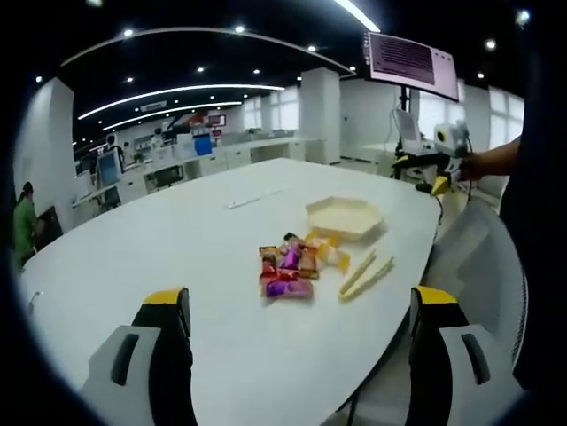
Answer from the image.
Q: Are the camera and pixel (365, 129) more than 1800 millimeters apart? Write 1 for yes and 0 for no.
A: 1
Q: Which one is deeper in the image, pixel (454, 181) or pixel (302, 84)?
A: Pixel (302, 84).
Q: Let me know the depth of pixel (337, 128).
A: 4457 millimeters.
Q: pixel (327, 324) further than 500 millimeters from cam
Write 1 for yes and 0 for no.
A: 0
